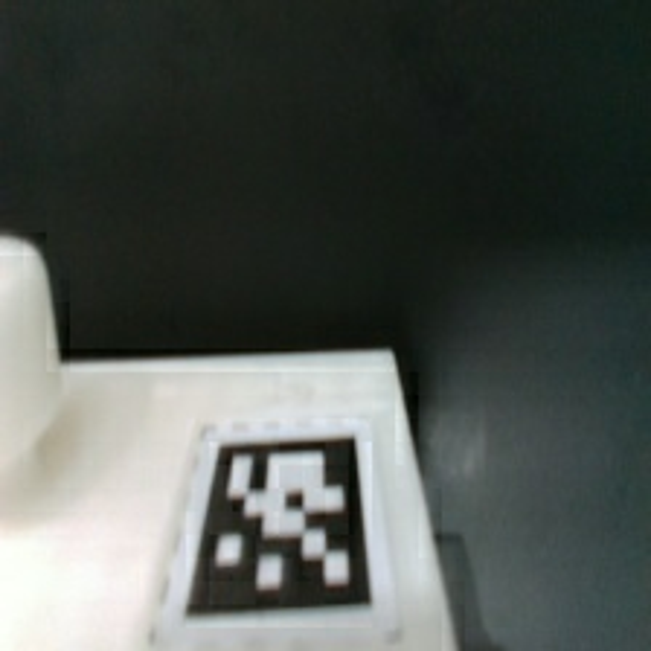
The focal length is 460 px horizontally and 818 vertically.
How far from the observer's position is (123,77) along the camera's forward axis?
0.264 feet

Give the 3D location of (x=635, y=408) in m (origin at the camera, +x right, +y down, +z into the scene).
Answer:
(0.062, 0.010, 0.093)

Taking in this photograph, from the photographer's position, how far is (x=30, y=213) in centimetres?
8.5

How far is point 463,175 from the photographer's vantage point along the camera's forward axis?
0.276 ft

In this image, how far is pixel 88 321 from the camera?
89mm

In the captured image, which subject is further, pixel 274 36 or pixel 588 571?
pixel 588 571

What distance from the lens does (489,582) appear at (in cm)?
10.1

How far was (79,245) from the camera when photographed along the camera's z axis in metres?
0.09

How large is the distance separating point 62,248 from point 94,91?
0.72 inches

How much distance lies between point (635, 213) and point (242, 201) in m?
0.07

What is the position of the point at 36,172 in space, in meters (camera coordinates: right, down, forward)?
(-0.054, -0.015, 0.084)

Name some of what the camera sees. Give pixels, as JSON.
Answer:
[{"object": "black-and-white tag", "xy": [283, 524]}]

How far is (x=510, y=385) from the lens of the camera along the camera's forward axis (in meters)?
0.09

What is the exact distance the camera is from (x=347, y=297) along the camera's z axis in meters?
0.09

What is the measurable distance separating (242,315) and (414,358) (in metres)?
0.03

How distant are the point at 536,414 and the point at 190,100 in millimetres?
75
